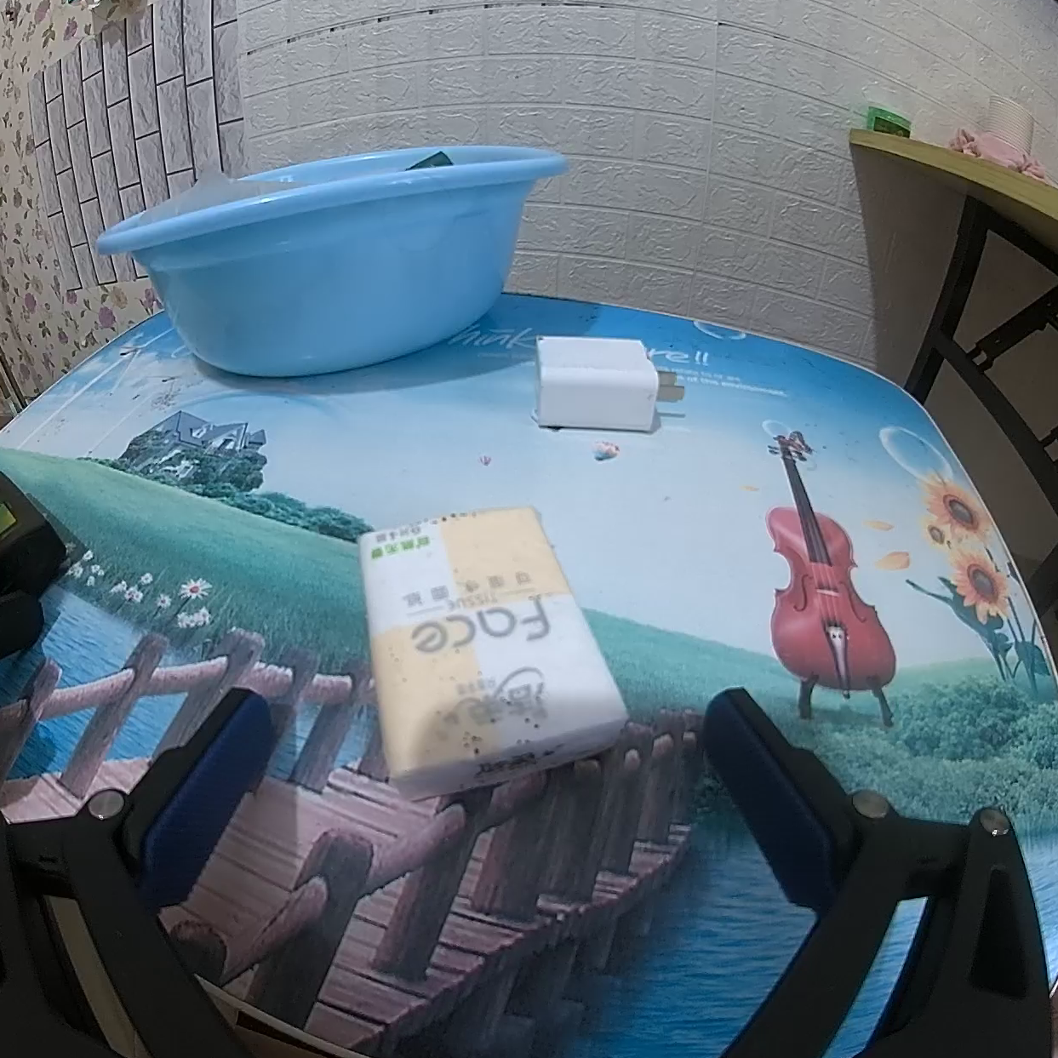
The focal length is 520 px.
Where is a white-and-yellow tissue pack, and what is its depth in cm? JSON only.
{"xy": [486, 640], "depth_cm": 10.4}
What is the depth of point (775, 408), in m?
0.22
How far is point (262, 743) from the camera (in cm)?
10.0
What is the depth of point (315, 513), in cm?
16.5
